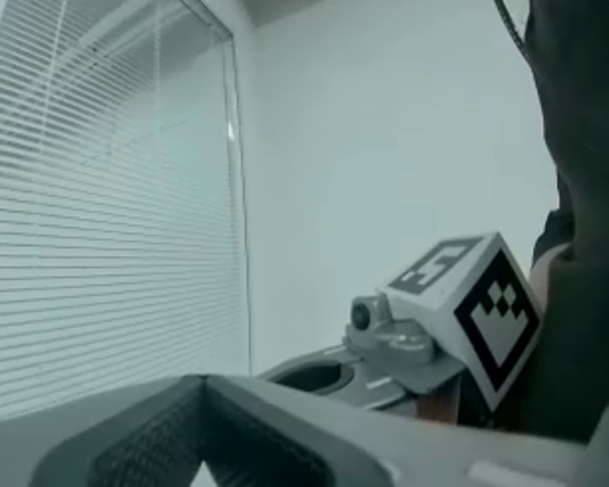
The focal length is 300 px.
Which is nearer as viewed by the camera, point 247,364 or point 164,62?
point 164,62

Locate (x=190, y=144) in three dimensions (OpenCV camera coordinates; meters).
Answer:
(-0.330, -0.304, 0.823)

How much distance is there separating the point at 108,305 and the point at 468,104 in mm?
1388

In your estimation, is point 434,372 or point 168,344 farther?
point 168,344

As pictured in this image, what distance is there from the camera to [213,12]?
38.05 inches

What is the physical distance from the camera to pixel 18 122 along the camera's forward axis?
341 mm

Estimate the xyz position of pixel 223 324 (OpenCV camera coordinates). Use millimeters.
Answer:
(-251, 269, 934)

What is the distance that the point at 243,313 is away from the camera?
3.481 ft

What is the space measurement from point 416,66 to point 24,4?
1.34 m

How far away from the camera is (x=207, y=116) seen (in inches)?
36.23

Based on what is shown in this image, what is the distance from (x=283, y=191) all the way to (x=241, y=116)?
1.143ft

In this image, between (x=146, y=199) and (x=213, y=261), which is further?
(x=213, y=261)

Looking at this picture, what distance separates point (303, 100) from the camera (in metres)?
1.25

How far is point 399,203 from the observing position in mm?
1142

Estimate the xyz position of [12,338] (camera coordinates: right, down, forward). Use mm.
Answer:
(-454, 167, 322)

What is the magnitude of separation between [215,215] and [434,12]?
132.3 centimetres

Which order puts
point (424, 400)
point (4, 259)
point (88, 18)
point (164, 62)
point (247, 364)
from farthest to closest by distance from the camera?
1. point (247, 364)
2. point (164, 62)
3. point (88, 18)
4. point (4, 259)
5. point (424, 400)

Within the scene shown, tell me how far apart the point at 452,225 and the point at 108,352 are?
1.14m

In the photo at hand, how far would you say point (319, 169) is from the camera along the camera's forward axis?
1206 millimetres

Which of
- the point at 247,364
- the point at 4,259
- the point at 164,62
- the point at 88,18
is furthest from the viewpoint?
the point at 247,364

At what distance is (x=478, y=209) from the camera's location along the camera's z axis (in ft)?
3.57

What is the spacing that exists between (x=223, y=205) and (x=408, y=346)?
0.91 m

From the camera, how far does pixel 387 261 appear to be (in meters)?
1.13
